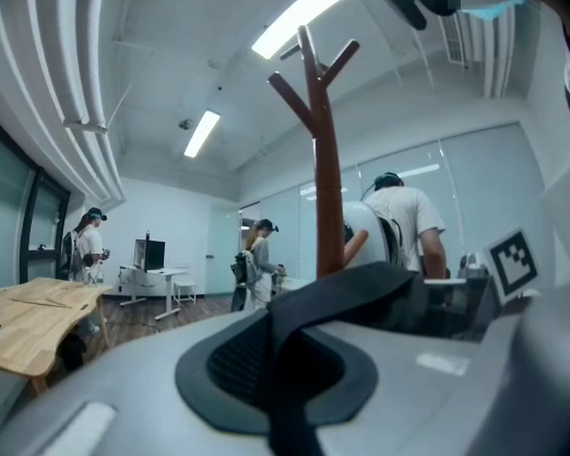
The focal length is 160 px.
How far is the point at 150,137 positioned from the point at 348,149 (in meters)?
3.872

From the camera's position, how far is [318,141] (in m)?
0.203

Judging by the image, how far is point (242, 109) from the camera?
242.6cm

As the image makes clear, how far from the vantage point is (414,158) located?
177.1 centimetres

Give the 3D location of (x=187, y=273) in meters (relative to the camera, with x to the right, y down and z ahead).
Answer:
(-2.236, 1.065, 3.319)

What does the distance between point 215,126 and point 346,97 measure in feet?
7.989

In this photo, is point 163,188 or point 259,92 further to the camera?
point 163,188

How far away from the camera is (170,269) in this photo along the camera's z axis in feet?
8.670

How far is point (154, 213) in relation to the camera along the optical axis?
2.973 meters

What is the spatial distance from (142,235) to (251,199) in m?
2.709

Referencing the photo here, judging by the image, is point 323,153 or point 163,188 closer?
point 323,153

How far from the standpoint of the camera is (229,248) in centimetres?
416.7

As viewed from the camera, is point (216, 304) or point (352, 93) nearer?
point (352, 93)

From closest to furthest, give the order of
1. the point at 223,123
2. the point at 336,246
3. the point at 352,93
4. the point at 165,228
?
1. the point at 336,246
2. the point at 352,93
3. the point at 223,123
4. the point at 165,228

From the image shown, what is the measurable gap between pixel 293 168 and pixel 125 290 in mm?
4231

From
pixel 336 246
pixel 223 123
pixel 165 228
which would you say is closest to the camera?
pixel 336 246

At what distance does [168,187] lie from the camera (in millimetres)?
3245

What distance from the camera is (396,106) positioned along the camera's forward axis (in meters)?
1.854

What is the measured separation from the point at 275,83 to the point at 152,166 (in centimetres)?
433.3

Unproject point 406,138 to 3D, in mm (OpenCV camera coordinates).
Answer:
(1639, -1181, 1809)

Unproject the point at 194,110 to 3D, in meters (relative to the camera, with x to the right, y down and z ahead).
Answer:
(-1.499, -2.042, 2.242)

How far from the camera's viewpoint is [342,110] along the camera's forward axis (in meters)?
2.484

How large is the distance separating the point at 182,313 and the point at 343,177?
3626 mm
